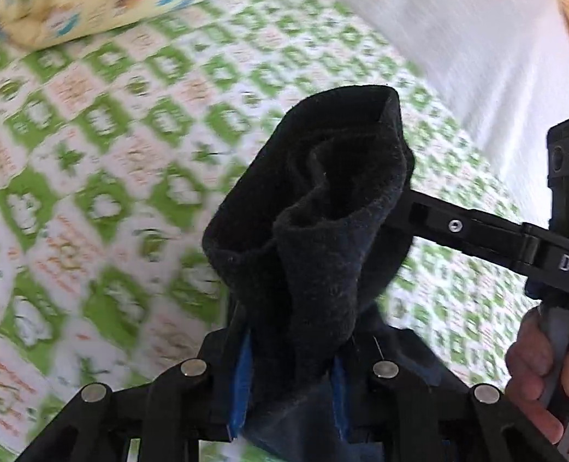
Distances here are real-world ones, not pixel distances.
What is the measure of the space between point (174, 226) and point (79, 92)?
0.138 meters

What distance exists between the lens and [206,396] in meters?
0.074

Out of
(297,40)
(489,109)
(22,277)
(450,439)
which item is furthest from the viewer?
(489,109)

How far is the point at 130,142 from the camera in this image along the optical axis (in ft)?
0.746

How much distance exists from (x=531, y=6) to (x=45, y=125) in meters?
0.699

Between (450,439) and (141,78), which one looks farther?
(141,78)

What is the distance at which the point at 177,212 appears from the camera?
228mm

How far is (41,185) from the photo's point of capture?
0.578ft

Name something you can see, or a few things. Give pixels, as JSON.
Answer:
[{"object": "black pants", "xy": [325, 233]}]

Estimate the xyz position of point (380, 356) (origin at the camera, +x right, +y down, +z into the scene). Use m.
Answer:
(0.027, 0.035, 0.087)

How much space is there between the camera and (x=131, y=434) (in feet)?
0.217

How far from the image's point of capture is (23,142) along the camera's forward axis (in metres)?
0.175

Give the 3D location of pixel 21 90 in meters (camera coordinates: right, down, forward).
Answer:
(-0.205, -0.104, 0.183)

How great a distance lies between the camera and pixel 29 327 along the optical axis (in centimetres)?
13.9

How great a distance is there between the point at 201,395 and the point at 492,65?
0.654 metres

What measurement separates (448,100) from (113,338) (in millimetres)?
635

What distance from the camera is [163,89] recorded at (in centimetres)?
26.3

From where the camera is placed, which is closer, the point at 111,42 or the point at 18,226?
the point at 18,226
